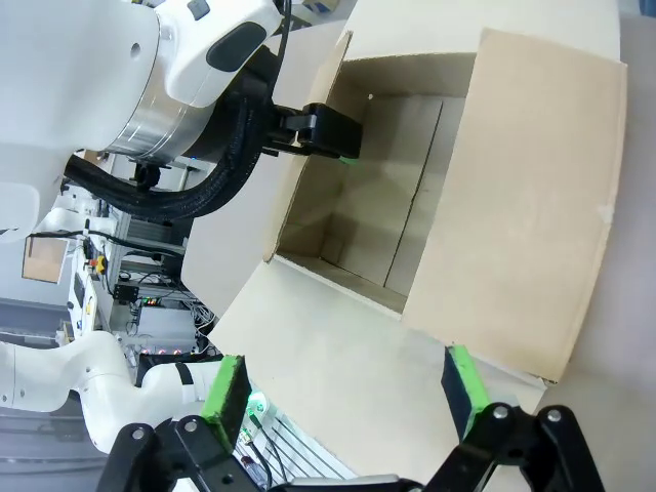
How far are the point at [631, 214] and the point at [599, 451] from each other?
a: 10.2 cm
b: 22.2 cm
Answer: b
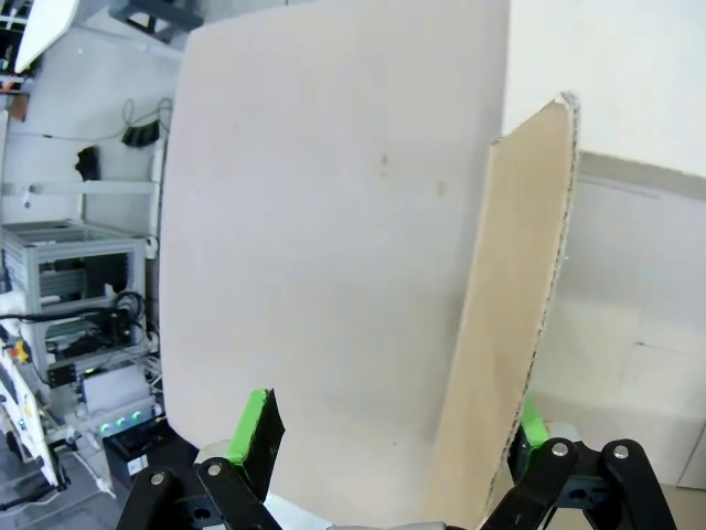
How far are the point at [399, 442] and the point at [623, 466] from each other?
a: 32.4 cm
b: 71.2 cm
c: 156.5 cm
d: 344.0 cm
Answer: a
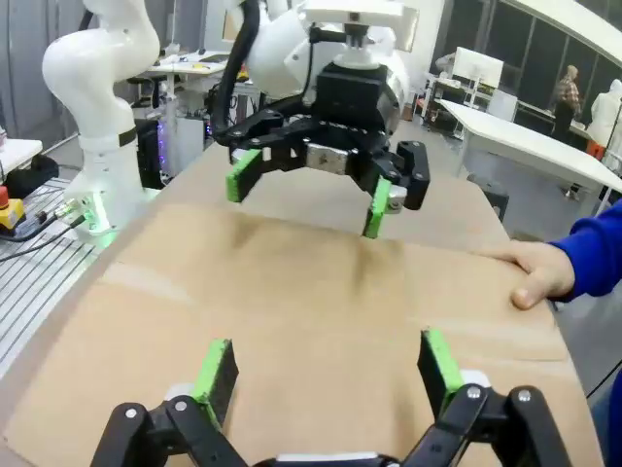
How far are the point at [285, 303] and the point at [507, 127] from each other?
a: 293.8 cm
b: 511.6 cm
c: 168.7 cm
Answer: c
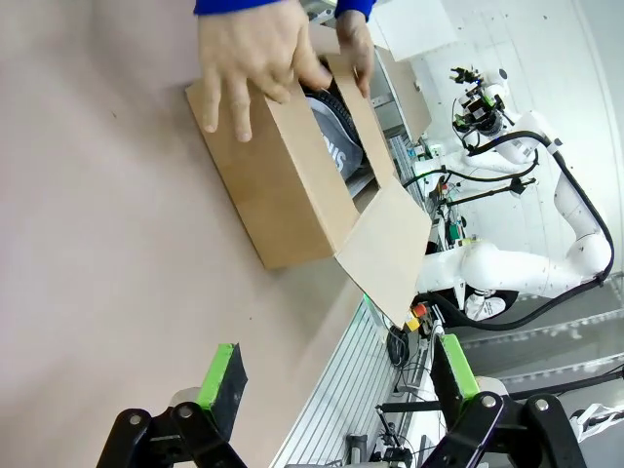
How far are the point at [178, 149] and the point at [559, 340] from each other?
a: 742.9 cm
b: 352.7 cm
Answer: b
